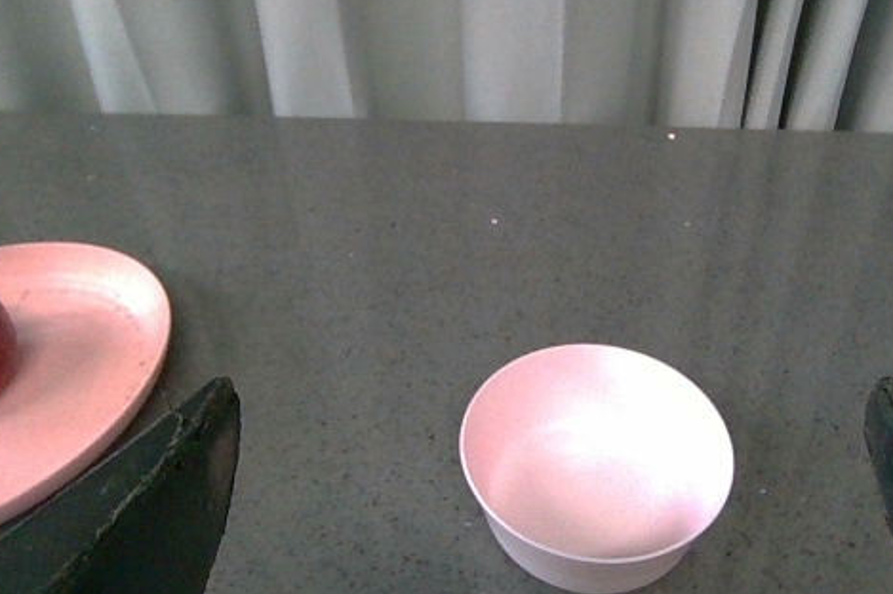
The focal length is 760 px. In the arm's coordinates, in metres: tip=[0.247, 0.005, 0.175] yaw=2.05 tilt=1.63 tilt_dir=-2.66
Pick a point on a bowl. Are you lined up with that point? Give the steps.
Bowl: at (596, 457)
Where the gripper would land if lowered vertically: below the picture
Gap right in the picture ≈ 0.041 m
Gap up in the picture ≈ 0.221 m
Picture right, in the arm's axes = (cos(yaw), sin(yaw)) = (cos(2.05), sin(2.05)) = (-0.461, 0.887)
Picture up, in the arm's axes = (-sin(yaw), cos(yaw)) = (-0.887, -0.461)
Move = gap right · picture right + gap up · picture up = 0.041 · (-0.461, 0.887) + 0.221 · (-0.887, -0.461) = (-0.215, -0.066) m
Goal = tip + move = (0.247, 0.005) + (-0.215, -0.066) = (0.032, -0.061) m
Length of the move = √((-0.215)² + (-0.066)²) = 0.225 m
Lined up (within 0.02 m)? 0.225 ≥ 0.02, so no
